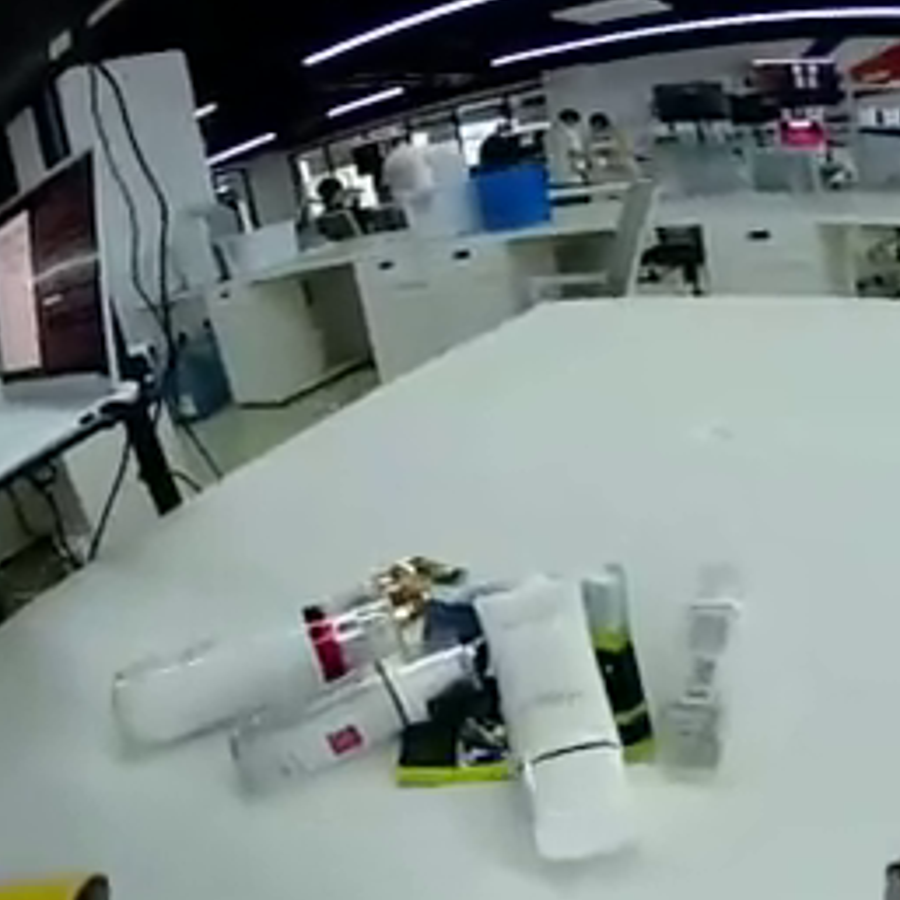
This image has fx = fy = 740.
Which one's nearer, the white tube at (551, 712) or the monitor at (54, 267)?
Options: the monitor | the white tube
the white tube
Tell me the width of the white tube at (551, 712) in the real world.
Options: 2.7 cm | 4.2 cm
4.2 cm
